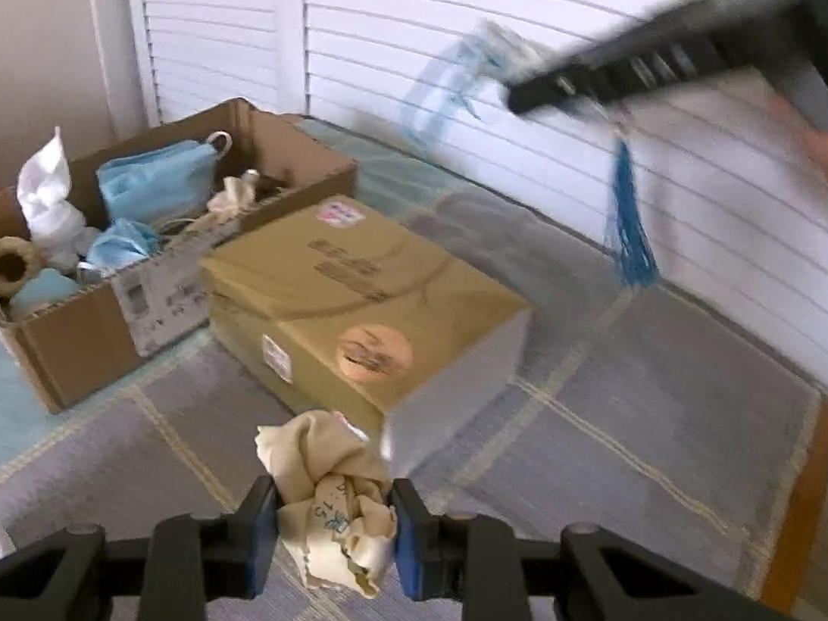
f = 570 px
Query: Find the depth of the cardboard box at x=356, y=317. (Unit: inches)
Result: About 9.3 in.
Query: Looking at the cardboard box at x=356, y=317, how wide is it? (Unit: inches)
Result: About 4.1 in.
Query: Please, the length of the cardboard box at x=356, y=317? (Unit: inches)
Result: About 5.8 in.
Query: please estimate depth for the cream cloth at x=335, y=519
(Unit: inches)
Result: About 5.4 in.
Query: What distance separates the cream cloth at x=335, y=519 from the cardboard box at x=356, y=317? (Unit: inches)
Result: About 4.5 in.
